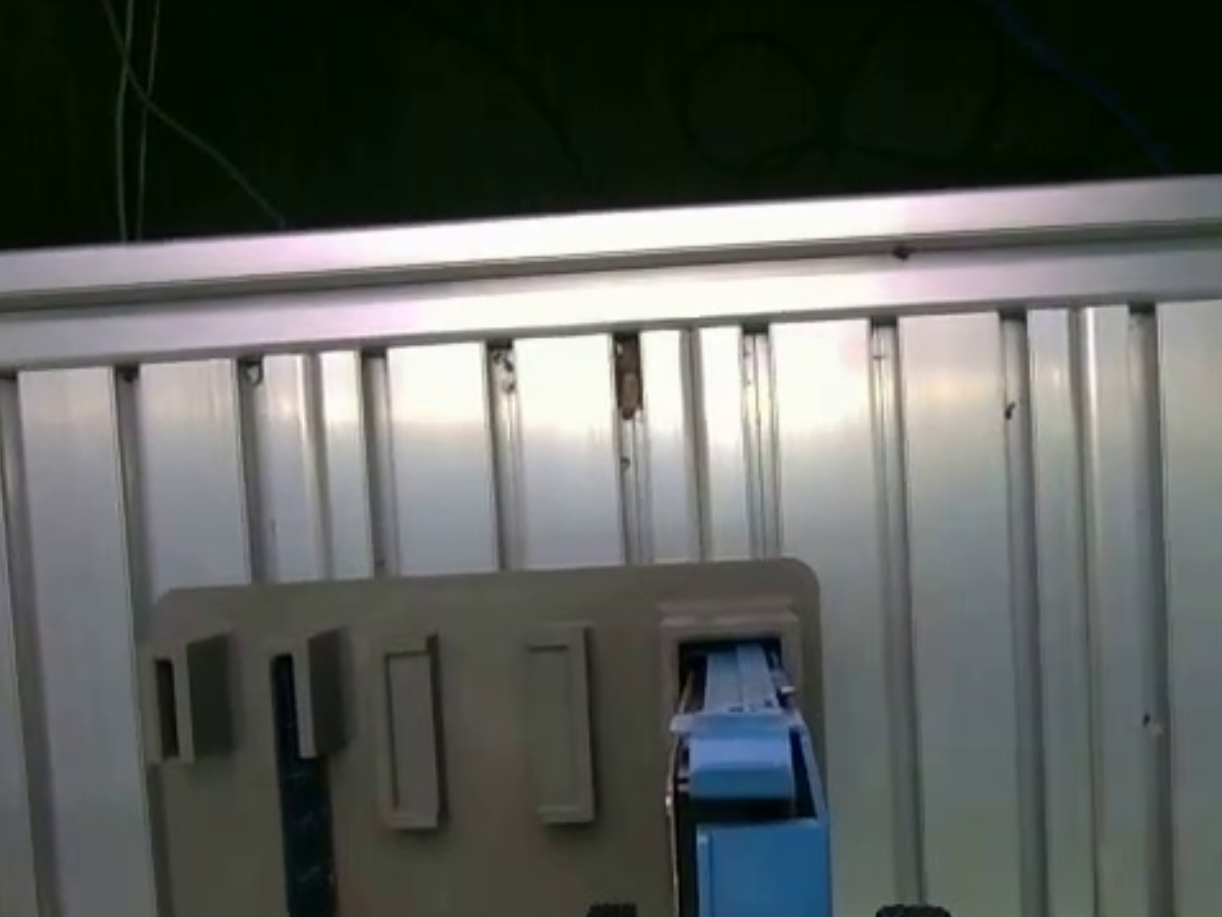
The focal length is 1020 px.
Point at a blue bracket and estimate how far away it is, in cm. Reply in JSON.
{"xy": [759, 818], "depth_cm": 16.1}
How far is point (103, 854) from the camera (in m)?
0.326
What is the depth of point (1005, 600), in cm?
31.6
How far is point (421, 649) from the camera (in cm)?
30.0
